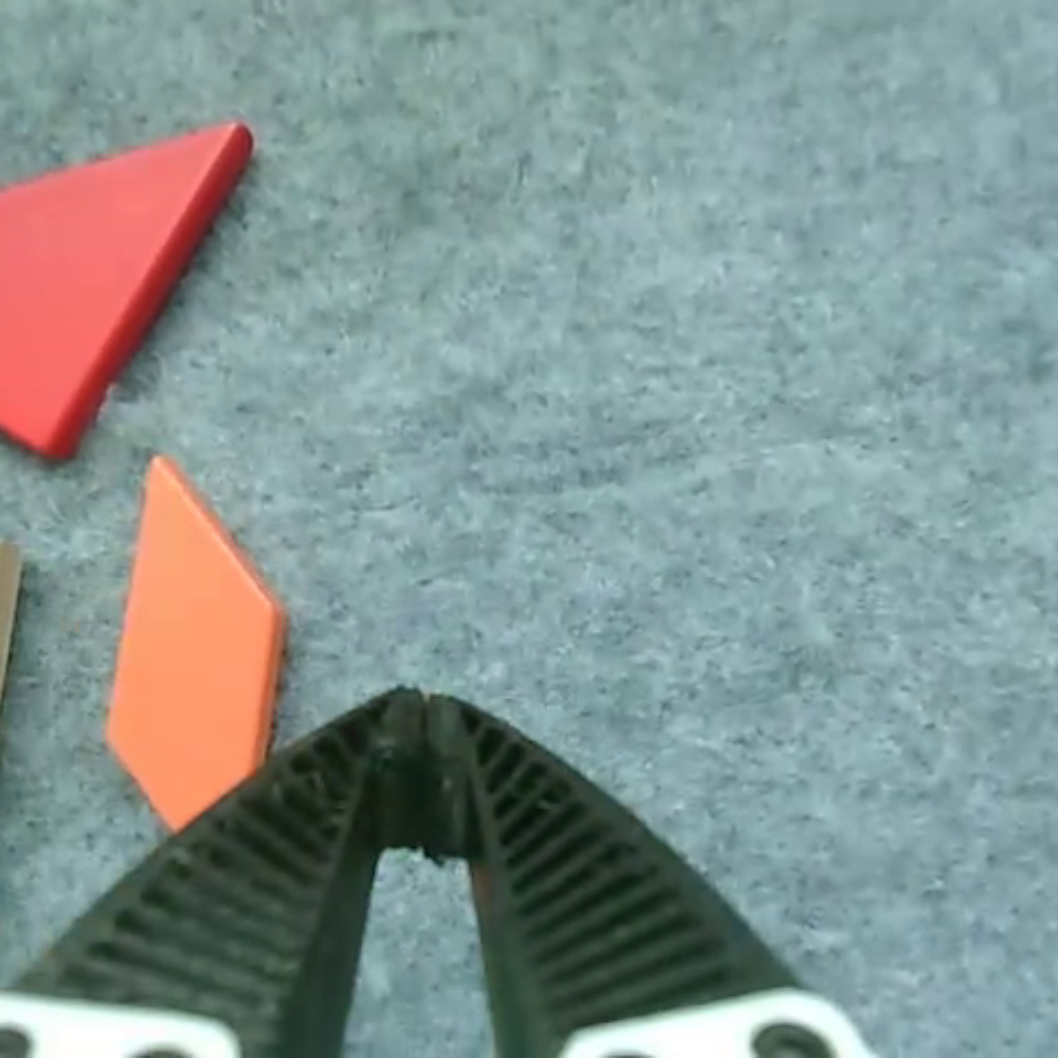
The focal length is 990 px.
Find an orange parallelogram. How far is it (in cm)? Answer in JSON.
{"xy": [197, 640], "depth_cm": 17.2}
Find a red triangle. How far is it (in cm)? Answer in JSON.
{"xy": [25, 276], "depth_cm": 17.8}
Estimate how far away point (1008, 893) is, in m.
0.16
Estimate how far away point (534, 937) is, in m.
0.09
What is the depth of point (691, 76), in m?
0.19
